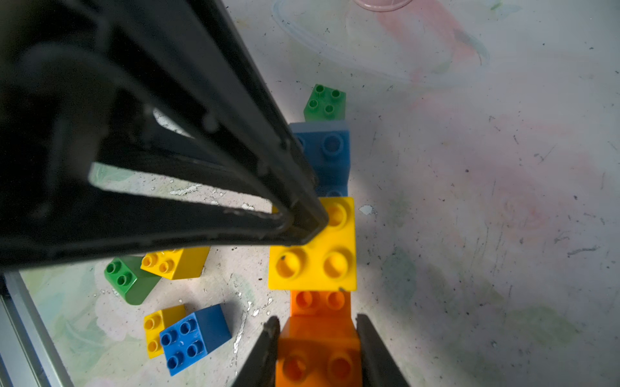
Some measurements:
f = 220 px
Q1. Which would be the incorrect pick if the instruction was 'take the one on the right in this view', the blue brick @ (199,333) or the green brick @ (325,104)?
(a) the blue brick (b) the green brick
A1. (a) the blue brick

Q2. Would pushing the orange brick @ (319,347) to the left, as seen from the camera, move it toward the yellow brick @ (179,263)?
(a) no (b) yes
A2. (b) yes

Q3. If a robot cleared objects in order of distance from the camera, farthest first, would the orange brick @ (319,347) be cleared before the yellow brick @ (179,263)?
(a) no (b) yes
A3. (a) no

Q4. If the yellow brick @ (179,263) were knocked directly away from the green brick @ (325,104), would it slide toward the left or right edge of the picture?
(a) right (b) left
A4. (b) left

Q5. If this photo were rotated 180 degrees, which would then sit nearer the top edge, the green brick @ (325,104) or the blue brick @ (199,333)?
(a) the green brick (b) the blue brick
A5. (b) the blue brick

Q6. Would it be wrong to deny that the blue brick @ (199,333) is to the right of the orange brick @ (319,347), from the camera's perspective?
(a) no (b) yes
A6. (a) no

